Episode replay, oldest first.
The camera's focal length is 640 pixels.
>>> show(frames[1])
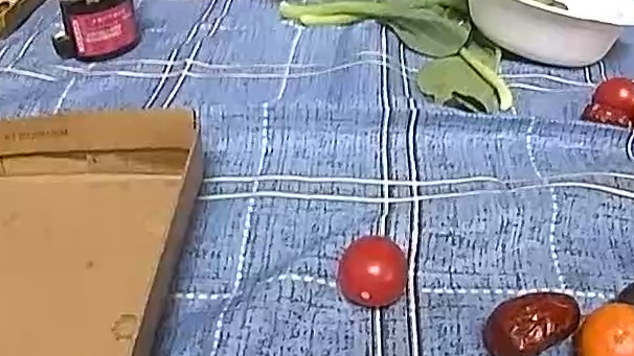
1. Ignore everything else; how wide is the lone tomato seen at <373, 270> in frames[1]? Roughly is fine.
31 millimeters
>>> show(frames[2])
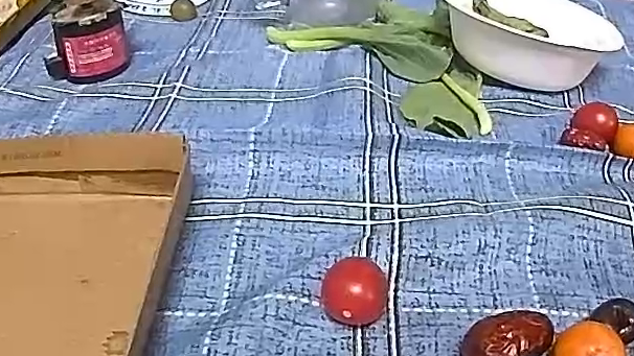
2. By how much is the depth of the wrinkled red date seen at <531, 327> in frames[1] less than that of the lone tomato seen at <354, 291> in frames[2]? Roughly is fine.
38 millimeters
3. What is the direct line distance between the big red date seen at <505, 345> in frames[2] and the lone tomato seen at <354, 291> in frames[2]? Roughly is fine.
70 millimeters
